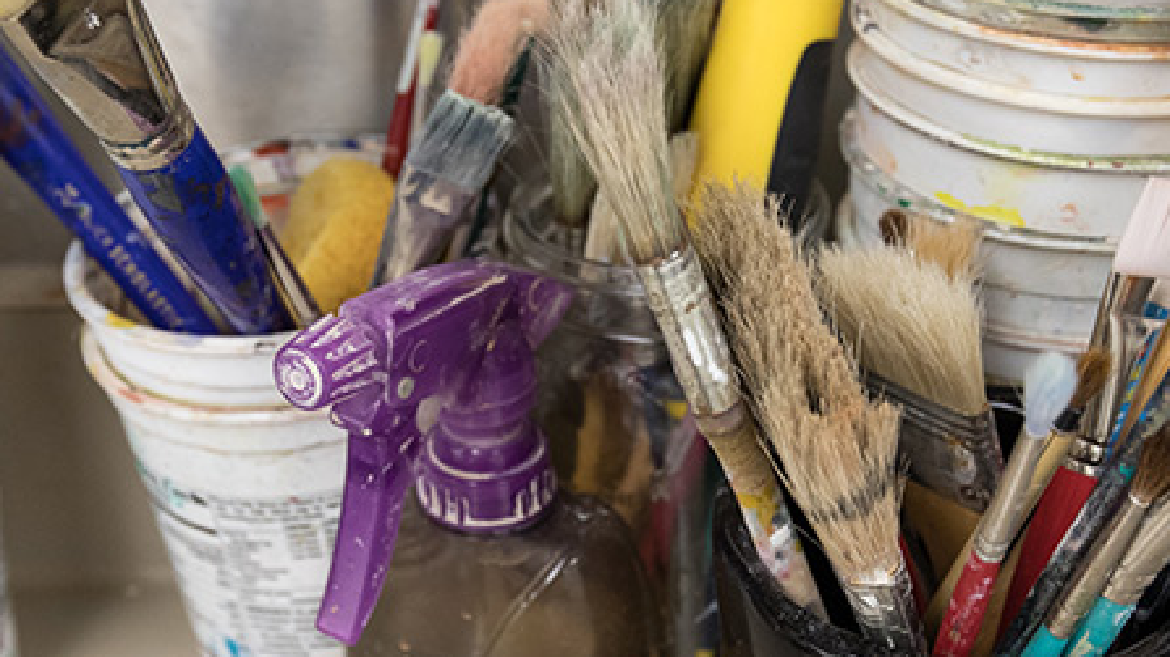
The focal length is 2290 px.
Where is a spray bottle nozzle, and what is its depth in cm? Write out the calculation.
Position in the image: (427, 412)
Opposite edges: (338, 639), (485, 263)
Apparent span = √((485 - 338)² + (639 - 263)²) = 404 px
Real span ≈ 9.2 cm
Depth = focal length · real span / apparent span = 2290 · 9.2 / 404 = 52.1 cm
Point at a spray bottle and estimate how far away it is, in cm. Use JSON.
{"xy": [477, 579], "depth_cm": 55.6}
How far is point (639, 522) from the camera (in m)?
0.583
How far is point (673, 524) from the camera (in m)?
0.583
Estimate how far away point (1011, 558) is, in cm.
49.5
